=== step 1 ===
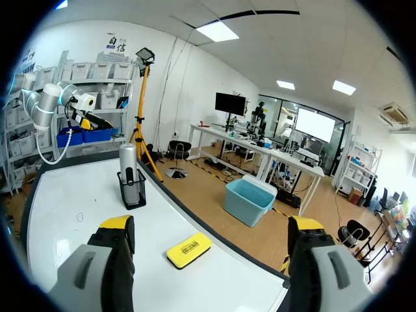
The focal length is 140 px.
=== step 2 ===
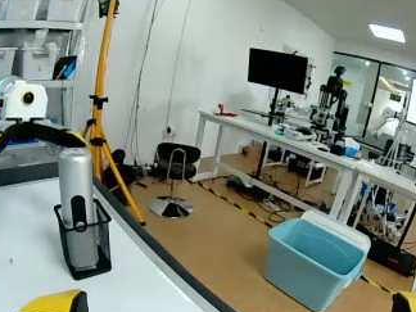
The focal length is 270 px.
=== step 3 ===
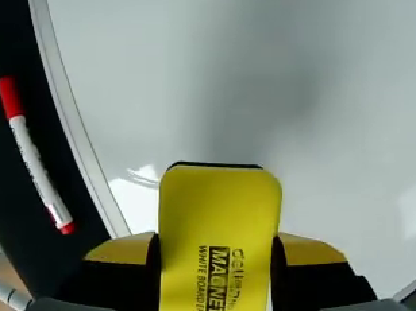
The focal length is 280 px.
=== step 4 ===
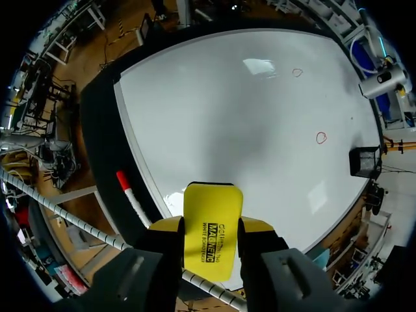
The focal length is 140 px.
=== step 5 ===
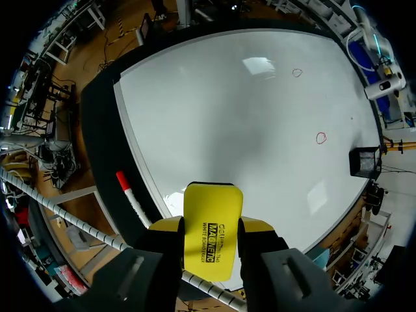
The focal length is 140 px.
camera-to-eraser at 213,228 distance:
0.10 metres
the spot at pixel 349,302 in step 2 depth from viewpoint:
1.31 metres
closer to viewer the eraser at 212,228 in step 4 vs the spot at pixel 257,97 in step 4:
the eraser at 212,228 in step 4
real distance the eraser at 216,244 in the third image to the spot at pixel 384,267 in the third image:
0.24 metres
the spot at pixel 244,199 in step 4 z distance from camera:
0.23 metres
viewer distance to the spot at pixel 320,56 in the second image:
4.98 metres
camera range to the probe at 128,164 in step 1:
0.32 metres
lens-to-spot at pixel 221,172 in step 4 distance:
0.22 metres
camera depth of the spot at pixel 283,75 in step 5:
0.22 metres
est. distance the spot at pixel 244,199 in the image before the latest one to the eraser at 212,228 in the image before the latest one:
0.14 metres
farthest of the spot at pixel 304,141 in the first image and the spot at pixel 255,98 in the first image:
the spot at pixel 255,98 in the first image
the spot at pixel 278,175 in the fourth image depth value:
0.23 metres
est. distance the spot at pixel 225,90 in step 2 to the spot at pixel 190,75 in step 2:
0.62 metres
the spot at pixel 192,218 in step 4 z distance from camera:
0.10 metres
